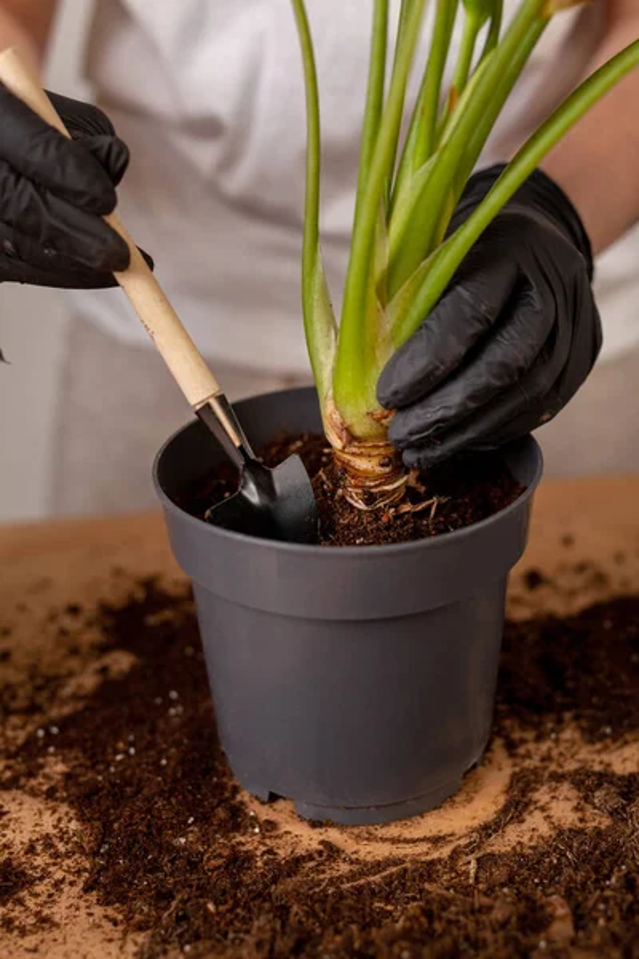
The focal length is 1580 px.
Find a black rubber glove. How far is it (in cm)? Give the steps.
Location: (499, 331)
Edges: (428, 465), (566, 197)
Apparent size = sqrt((566 - 428)**2 + (465 - 197)**2) = 301 px
Real size ~ 10.8 cm
Distance = focal length * real size / apparent size = 1580 * 10.8 / 301 = 56.7 cm
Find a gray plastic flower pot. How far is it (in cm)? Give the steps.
Location: (347, 641)
Edges: (197, 424), (449, 795)
Apparent size = sqrt((449 - 197)**2 + (795 - 424)**2) = 448 px
Real size ~ 16.1 cm
Distance = focal length * real size / apparent size = 1580 * 16.1 / 448 = 56.8 cm
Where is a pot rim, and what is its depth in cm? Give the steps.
Location: (336, 547)
Edges: (163, 505), (518, 509)
Apparent size = sqrt((518 - 163)**2 + (509 - 505)**2) = 355 px
Real size ~ 11.8 cm
Distance = focal length * real size / apparent size = 1580 * 11.8 / 355 = 52.5 cm
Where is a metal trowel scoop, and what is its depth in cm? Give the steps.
Location: (261, 486)
Edges: (205, 403), (301, 542)
Apparent size = sqrt((301 - 205)**2 + (542 - 403)**2) = 169 px
Real size ~ 6.2 cm
Distance = focal length * real size / apparent size = 1580 * 6.2 / 169 = 58.0 cm
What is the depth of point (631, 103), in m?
0.70
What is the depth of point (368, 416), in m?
0.56
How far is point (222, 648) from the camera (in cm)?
58.1
